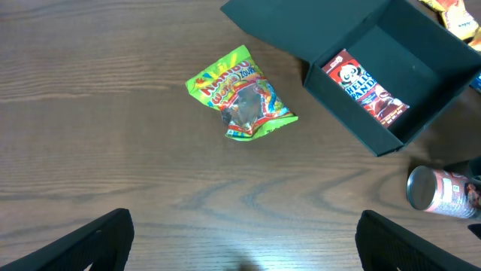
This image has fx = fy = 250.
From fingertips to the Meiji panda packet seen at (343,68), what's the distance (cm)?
About 37.4 centimetres from the Meiji panda packet seen at (343,68).
